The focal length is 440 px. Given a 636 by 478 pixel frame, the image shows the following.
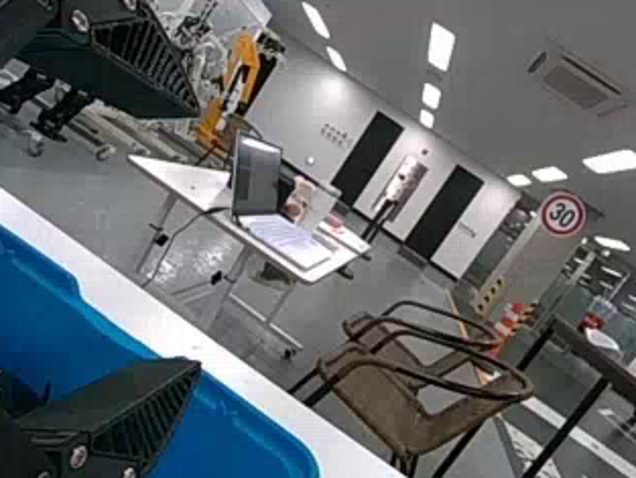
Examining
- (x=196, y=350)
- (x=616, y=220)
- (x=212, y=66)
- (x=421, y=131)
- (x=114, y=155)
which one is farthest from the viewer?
(x=421, y=131)

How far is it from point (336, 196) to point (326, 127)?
276.06 inches

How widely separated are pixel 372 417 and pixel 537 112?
475.7cm

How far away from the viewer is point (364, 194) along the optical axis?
27.937ft

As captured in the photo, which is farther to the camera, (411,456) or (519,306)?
(519,306)

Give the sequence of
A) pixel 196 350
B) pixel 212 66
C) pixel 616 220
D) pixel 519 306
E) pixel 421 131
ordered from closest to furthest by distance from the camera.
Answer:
pixel 196 350, pixel 519 306, pixel 212 66, pixel 616 220, pixel 421 131

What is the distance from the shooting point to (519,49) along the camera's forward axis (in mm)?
3894

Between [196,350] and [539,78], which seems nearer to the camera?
[196,350]

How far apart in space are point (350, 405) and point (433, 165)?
301.58 inches

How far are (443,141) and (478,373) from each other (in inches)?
206.64

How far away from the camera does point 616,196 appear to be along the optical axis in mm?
5593

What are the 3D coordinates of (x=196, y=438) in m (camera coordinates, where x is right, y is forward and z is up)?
(-0.076, 0.285, -0.125)

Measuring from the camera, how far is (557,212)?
14.471 ft

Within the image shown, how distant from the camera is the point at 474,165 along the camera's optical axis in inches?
329.76

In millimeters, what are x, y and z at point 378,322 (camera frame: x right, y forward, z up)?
(237, 1678, -319)

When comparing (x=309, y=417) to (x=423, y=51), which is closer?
(x=309, y=417)

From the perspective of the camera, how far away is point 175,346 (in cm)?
44.7

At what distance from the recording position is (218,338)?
2114 mm

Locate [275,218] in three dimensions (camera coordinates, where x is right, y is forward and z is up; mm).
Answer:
(-136, 1474, 67)

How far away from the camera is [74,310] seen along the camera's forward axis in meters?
0.301

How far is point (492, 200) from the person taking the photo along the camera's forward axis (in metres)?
8.468

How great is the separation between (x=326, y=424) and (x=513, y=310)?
15.282 feet

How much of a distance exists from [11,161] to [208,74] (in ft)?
9.946
